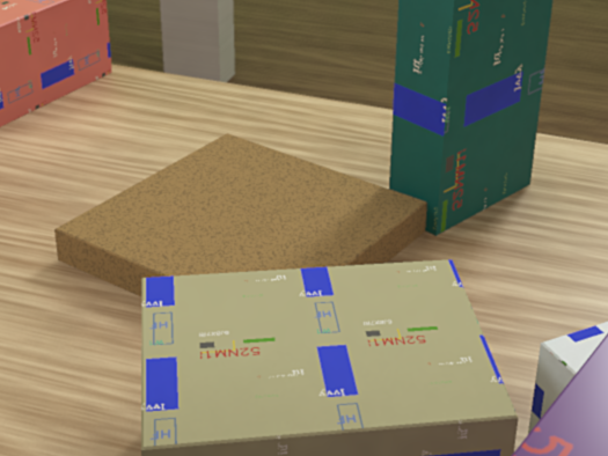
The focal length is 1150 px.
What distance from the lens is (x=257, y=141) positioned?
768mm

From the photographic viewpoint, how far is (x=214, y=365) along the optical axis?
43.4 cm

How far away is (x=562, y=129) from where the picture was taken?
2.551 meters

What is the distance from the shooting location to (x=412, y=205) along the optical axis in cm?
65.5

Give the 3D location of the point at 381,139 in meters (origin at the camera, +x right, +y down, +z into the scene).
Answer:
(0.052, -0.060, 0.774)

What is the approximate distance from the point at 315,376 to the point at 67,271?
0.245 metres

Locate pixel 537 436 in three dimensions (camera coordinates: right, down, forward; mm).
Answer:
(54, 48, 265)

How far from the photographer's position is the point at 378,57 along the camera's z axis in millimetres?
2889

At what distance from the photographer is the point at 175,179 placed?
26.70 inches

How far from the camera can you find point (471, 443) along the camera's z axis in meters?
0.413

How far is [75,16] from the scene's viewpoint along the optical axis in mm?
811

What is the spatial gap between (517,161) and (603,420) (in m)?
0.441

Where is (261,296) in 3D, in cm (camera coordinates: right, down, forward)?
(-1.7, 2.8, 47.3)

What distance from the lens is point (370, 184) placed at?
26.61 inches
